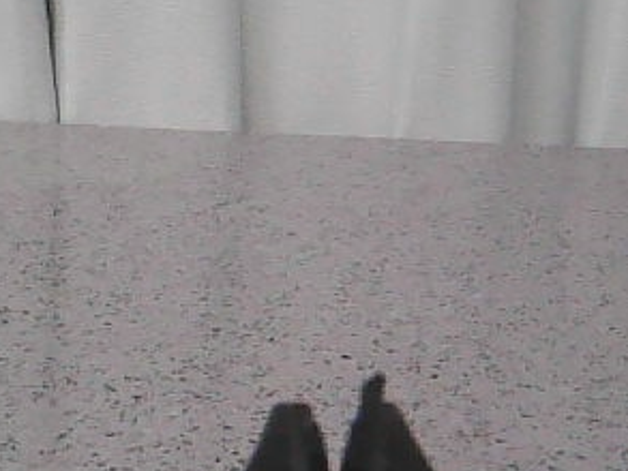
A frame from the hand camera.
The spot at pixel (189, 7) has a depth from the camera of 590 millimeters.
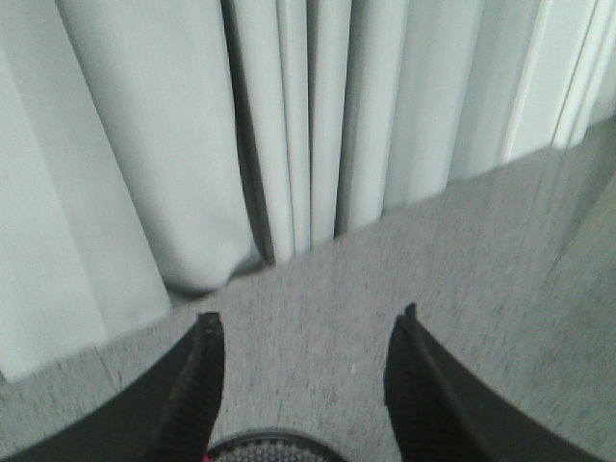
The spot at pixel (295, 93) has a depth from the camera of 405 millimeters.
